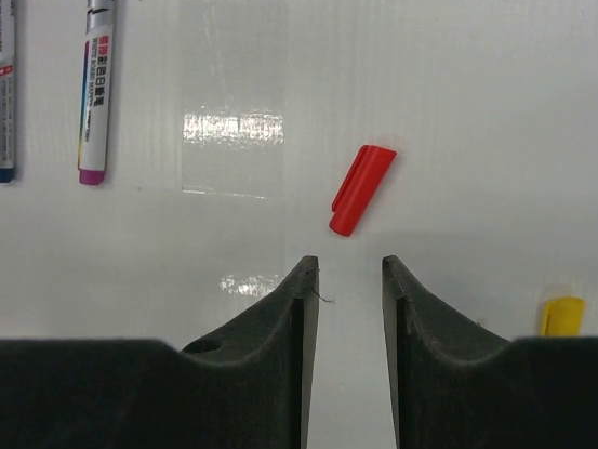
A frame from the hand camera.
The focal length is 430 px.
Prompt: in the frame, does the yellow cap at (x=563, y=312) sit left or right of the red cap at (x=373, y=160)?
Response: right

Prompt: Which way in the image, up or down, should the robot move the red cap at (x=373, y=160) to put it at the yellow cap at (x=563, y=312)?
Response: down

